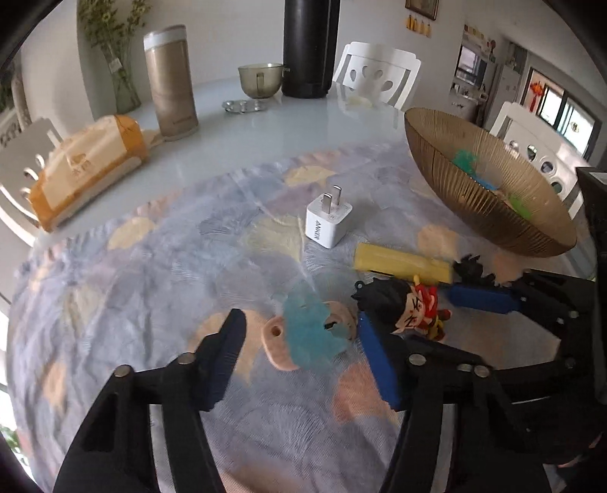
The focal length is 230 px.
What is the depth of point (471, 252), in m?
0.184
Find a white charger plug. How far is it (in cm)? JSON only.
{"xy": [328, 222], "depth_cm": 15.8}
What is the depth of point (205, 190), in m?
0.216
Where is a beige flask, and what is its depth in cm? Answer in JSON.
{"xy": [171, 82], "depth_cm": 23.5}
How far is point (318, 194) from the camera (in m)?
0.218
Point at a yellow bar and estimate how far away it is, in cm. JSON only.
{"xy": [402, 262], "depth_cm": 16.1}
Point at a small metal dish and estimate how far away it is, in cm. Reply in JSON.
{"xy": [245, 105], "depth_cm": 38.9}
